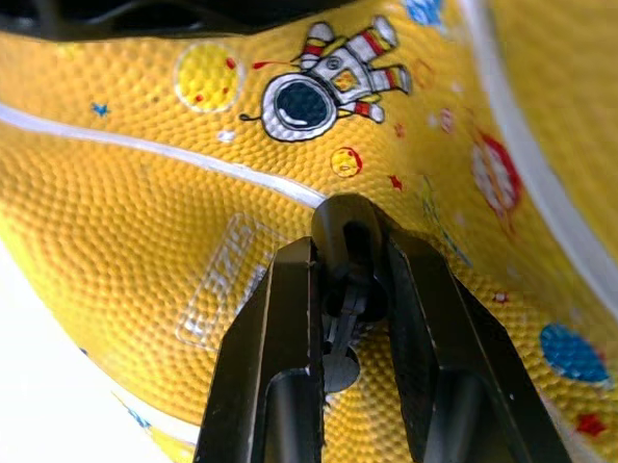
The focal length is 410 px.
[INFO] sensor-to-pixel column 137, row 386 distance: 88 mm
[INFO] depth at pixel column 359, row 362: 92 mm
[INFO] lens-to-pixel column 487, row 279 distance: 85 mm
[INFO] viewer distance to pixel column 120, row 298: 84 mm
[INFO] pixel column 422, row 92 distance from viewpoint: 75 mm
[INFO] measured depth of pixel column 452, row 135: 73 mm
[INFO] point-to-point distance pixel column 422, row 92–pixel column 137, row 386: 83 mm
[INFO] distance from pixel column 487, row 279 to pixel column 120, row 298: 76 mm
